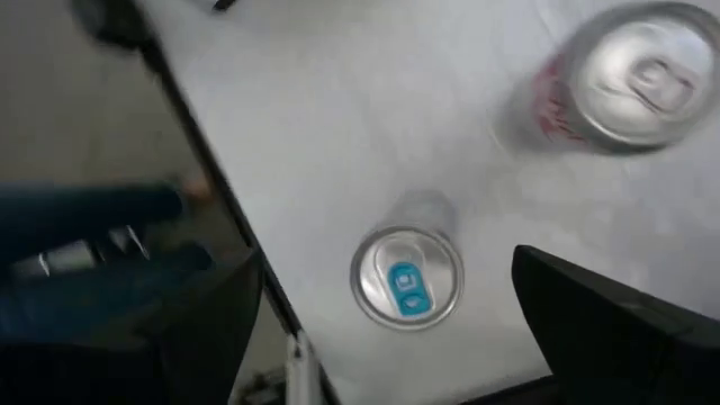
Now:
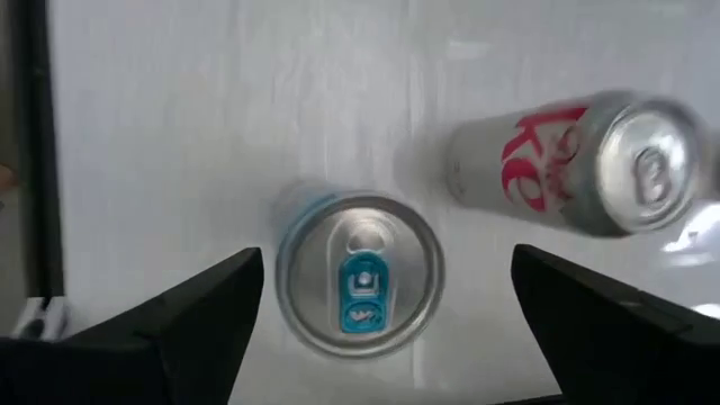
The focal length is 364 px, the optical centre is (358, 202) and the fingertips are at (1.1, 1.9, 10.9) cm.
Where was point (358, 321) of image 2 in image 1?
[411, 307]
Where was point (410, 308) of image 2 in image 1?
[447, 290]
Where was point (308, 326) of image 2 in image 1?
[385, 317]
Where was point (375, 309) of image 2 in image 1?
[419, 297]
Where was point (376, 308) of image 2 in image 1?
[419, 296]
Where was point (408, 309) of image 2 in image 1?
[446, 291]
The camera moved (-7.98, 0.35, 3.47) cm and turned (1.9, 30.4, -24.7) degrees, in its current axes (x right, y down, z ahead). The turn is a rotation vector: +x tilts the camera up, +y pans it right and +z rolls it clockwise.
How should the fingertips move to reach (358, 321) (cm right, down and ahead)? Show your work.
Same point in image 1: (411, 307)
Lens distortion: small
Corrected for the turn = (411, 307) rotated by (-1.9, -30.4, 24.7) degrees = (156, 301)
Disparity in x = 156 − 358 = -202 px
Pixels from centre = 156 − 358 = -202 px
Depth = (focal length × move right − pixels from centre × move ahead) / disparity = (364 × (-7.98) − (-202) × 3.47) / (-202) = (-2904.72 − (-700.94)) / (-202) = -2203.78 / (-202) = 10.9 cm
Right of the camera = (x − centre x) × depth / focal length = (358 − 358) × 10.9 / 364 = 0.0 cm
Down from the camera = (y − centre y) × depth / focal length = (321 − 202) × 10.9 / 364 = 3.6 cm
From the fingertips = (right, down, depth) − fingertips = (0.0, 3.6, 10.9) − (1.1, 1.9, 10.9) = (-1.1, 1.7, 0.0) cm
Between the fingers? maybe
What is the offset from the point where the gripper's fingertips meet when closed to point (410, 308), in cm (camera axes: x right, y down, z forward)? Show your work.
Same point in image 1: (447, 290)
Lens distortion: small
Corrected for the turn = (447, 290) rotated by (-1.9, -30.4, 24.7) degrees = (204, 294)
Disparity in x = 204 − 410 = -206 px
Pixels from centre = 204 − 358 = -154 px
Depth = (focal length × move right − pixels from centre × move ahead) / disparity = (364 × (-7.98) − (-154) × 3.47) / (-206) = (-2904.72 − (-534.38)) / (-206) = -2370.34 / (-206) = 11.5 cm
Right of the camera = (x − centre x) × depth / focal length = (410 − 358) × 11.5 / 364 = 1.6 cm
Down from the camera = (y − centre y) × depth / focal length = (308 − 202) × 11.5 / 364 = 3.3 cm
From the fingertips = (right, down, depth) − fingertips = (1.6, 3.3, 11.5) − (1.1, 1.9, 10.9) = (0.5, 1.4, 0.6) cm
Between the fingers? maybe
